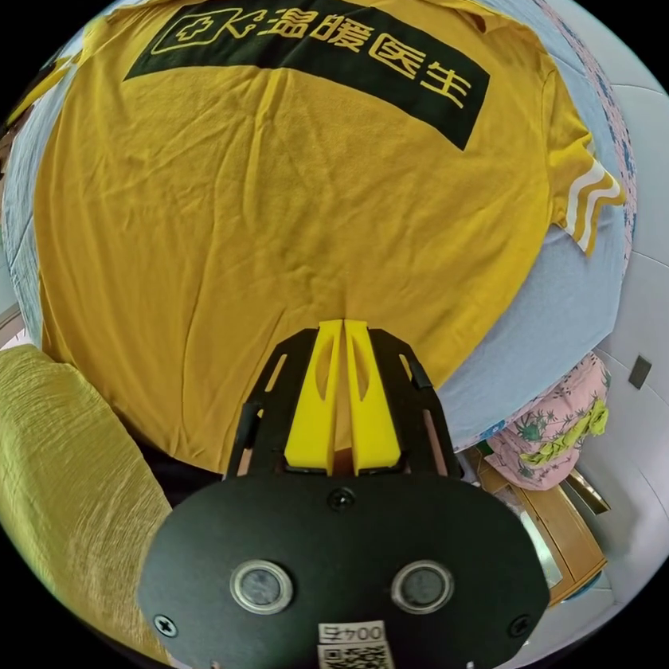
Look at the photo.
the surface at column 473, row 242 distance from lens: 16 centimeters
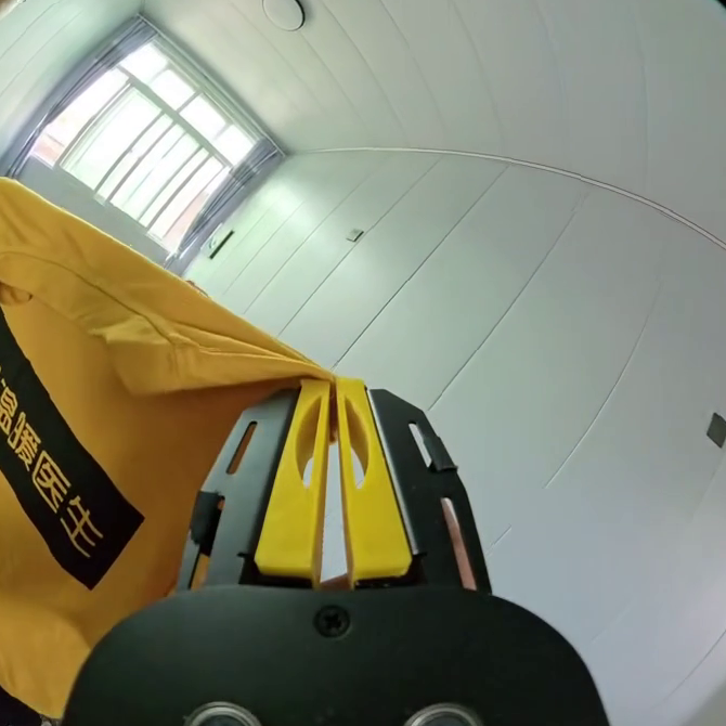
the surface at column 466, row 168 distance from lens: 181 centimeters
